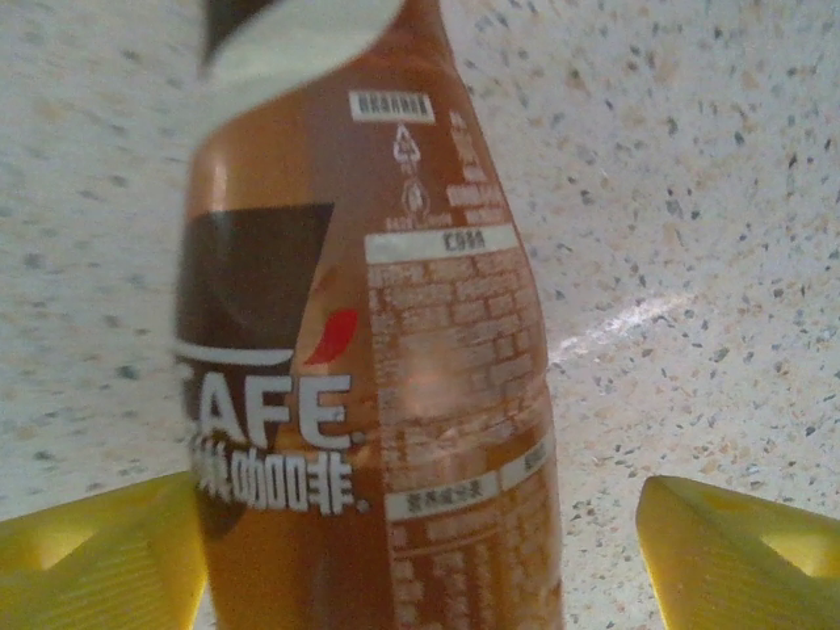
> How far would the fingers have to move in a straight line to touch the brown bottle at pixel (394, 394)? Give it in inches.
About 1.7 in.
